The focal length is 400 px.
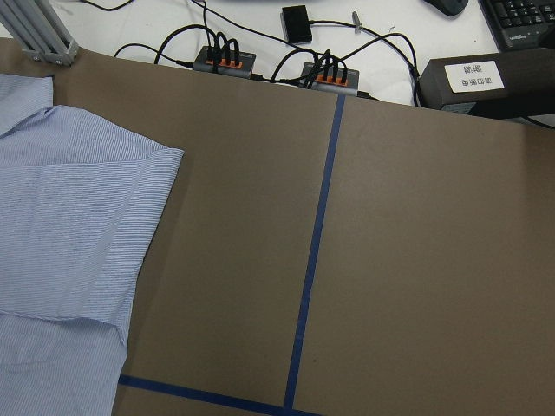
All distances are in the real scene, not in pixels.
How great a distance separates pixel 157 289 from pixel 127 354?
0.08 m

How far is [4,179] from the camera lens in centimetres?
50.3

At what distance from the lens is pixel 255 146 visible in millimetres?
523

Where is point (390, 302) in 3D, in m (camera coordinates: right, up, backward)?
(0.129, -0.110, -0.462)

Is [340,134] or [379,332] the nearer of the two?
[379,332]

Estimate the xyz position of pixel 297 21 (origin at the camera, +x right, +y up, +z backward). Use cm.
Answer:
(3.2, 32.3, -69.9)

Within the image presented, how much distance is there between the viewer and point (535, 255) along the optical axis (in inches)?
18.95

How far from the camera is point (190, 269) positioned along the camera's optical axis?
47.2cm

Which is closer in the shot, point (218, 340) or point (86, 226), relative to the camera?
point (218, 340)

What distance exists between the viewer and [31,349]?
0.44 meters

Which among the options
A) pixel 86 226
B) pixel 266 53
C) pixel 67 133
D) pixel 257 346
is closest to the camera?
pixel 257 346

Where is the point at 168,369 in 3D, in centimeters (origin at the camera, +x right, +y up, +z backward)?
(-12.0, -17.7, -43.6)

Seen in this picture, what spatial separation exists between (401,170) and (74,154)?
0.42 metres

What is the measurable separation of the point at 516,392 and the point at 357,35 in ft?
1.92

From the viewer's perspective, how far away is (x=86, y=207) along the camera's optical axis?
494mm

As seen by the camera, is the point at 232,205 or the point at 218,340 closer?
the point at 218,340

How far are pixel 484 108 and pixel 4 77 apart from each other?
2.276ft

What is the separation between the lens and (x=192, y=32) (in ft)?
2.31

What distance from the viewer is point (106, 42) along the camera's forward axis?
0.70m

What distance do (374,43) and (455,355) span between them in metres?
0.52

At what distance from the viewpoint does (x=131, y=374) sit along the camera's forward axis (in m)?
0.43

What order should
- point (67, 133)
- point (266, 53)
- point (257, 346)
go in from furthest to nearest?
1. point (266, 53)
2. point (67, 133)
3. point (257, 346)

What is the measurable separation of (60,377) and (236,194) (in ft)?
0.92
